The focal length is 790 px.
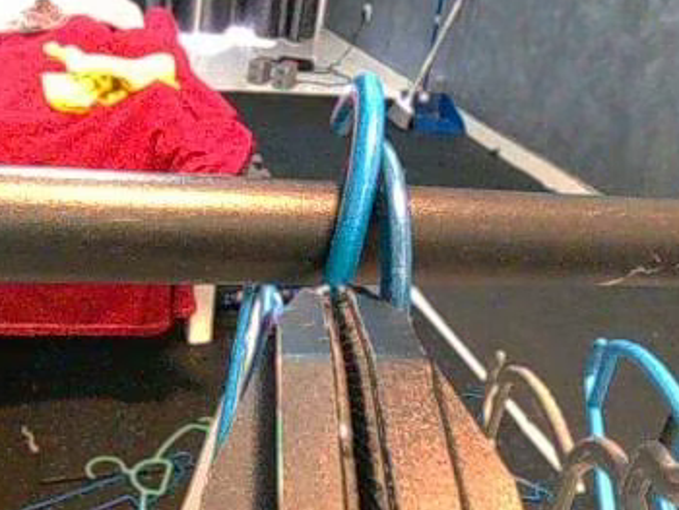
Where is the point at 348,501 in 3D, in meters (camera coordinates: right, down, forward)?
(0.001, 0.022, 0.073)

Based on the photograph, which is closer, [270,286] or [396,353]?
[396,353]

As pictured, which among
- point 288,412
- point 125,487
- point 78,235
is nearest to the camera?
point 288,412

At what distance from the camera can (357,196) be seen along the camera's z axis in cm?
12.7

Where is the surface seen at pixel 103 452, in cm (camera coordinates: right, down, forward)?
(-39.1, 32.7, 130.1)

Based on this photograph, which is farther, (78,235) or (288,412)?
(78,235)

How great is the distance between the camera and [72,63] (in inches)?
54.47

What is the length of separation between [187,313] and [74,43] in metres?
0.605

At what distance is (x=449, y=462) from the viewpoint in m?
0.078

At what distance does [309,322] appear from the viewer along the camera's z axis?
9.3 centimetres

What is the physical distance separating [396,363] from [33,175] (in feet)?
0.222

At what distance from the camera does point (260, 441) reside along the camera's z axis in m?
0.081

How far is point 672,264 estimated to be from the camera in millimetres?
151

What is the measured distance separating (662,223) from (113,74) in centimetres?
132.8

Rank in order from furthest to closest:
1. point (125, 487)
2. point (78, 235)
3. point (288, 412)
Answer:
point (125, 487) > point (78, 235) > point (288, 412)

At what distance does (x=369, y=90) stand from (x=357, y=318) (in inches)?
2.13

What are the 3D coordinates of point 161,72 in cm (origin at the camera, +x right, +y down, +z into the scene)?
(-32.4, -33.5, 140.3)

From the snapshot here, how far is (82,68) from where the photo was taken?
136.1 cm

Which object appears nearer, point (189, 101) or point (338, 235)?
point (338, 235)

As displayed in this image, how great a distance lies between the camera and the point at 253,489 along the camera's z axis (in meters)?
0.076

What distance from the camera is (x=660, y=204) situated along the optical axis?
0.508 feet

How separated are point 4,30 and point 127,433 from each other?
0.864 metres
